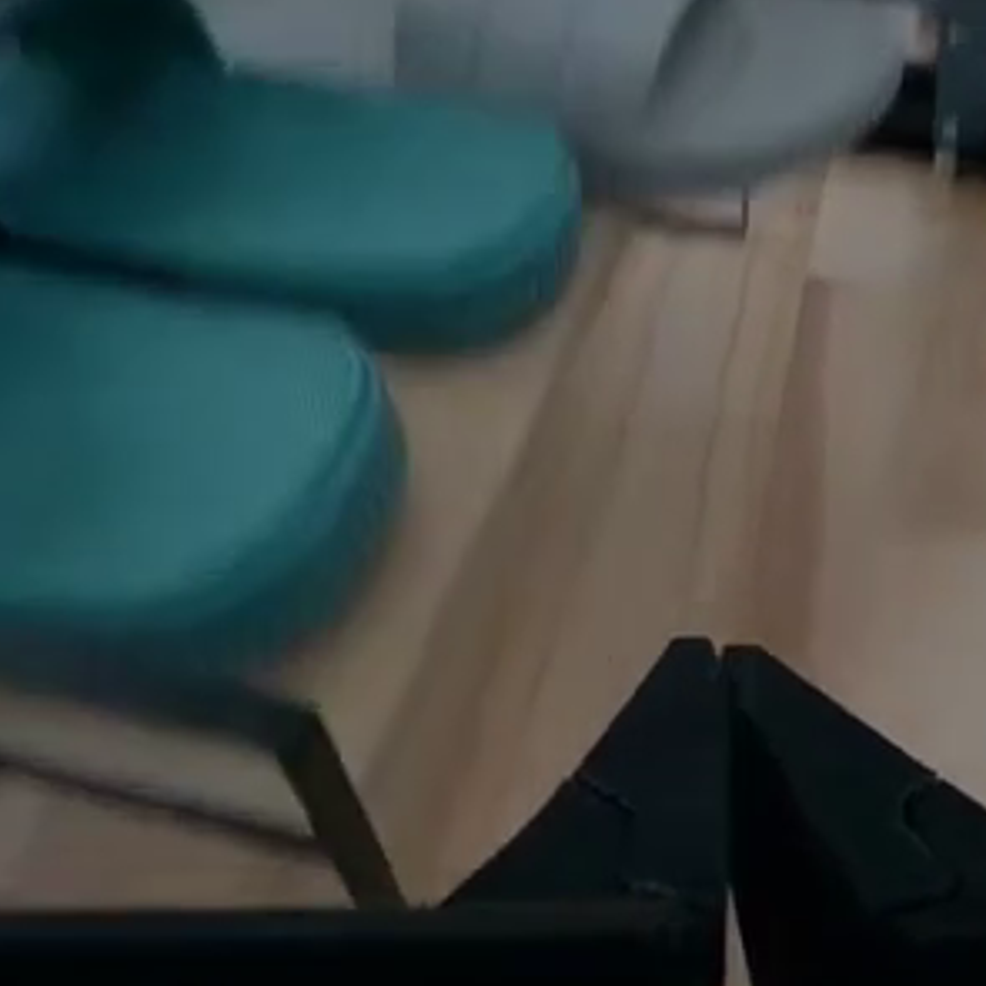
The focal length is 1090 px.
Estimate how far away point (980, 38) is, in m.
0.623
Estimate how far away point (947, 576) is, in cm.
40.2
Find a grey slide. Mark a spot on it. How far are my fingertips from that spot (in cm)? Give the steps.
Where the fingertips would meet: at (715, 707), depth ≈ 11.0 cm
Grey slide: at (576, 11), depth ≈ 29.0 cm
Forward = object depth - fingertip depth = 29.0 - 11.0 = 18.0 cm
Right of the fingertips ≈ -2.1 cm
Down from the fingertips ≈ -15.5 cm
Total distance = sqrt(forward^2 + right^2 + down^2) = sqrt(18.0^2 + (-2.1)^2 + (-15.5)^2) = 23.8 cm
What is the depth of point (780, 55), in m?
0.326
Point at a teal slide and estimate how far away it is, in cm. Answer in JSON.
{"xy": [376, 205], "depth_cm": 27.4}
